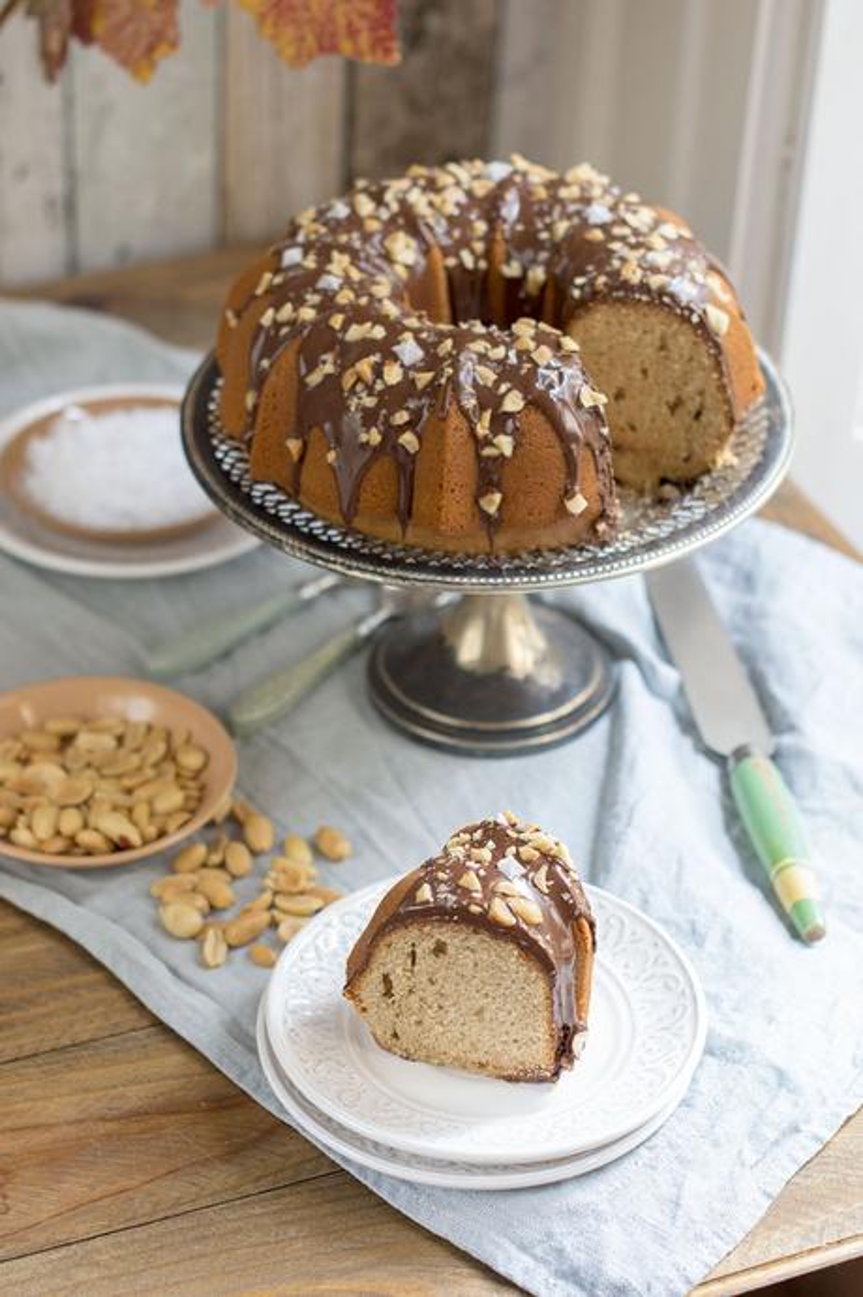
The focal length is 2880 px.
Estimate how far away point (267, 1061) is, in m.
1.154
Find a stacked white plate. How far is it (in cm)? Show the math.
Position in the image: (468, 1104)
Edge pixels: (265, 1070), (700, 1055)
Size in pixels = sqrt((700 - 265)^2 + (1070 - 1055)^2) = 435 px
Actual size: about 17.2 cm
Depth = focal length * actual size / size in pixels = 2880 * 17.2 / 435 = 113.9 cm
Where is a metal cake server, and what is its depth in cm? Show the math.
Position in the image: (738, 736)
Edge pixels: (666, 567), (817, 939)
Size in pixels = sqrt((817 - 666)^2 + (939 - 567)^2) = 401 px
Actual size: about 18.7 cm
Depth = focal length * actual size / size in pixels = 2880 * 18.7 / 401 = 134.3 cm
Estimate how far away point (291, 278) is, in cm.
129.9
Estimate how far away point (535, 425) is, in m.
1.229
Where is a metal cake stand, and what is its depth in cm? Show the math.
Position in the image: (492, 616)
Edge pixels: (227, 515), (768, 498)
Size in pixels = sqrt((768 - 227)^2 + (515 - 498)^2) = 541 px
Actual size: about 25.4 cm
Depth = focal length * actual size / size in pixels = 2880 * 25.4 / 541 = 135.2 cm
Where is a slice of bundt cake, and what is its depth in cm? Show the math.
Position in the image: (481, 956)
Edge pixels: (428, 1061), (543, 832)
Size in pixels = sqrt((543 - 428)^2 + (1061 - 832)^2) = 256 px
Actual size: about 10.0 cm
Depth = focal length * actual size / size in pixels = 2880 * 10.0 / 256 = 112.5 cm
